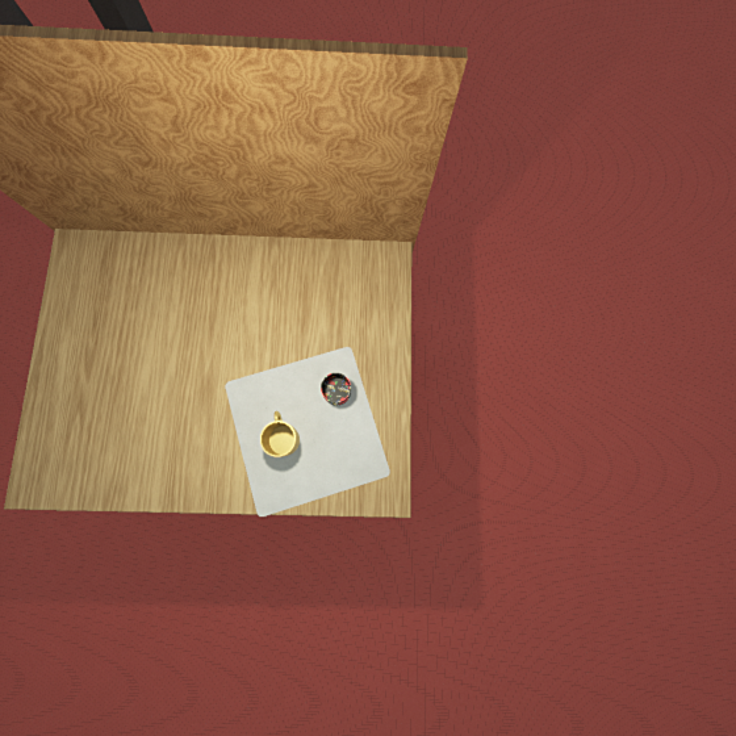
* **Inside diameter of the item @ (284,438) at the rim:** 7.6 cm
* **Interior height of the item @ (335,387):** 6.6 cm
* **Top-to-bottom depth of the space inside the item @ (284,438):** 9.2 cm
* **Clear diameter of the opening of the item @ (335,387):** 7.1 cm
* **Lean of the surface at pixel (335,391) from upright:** 90°
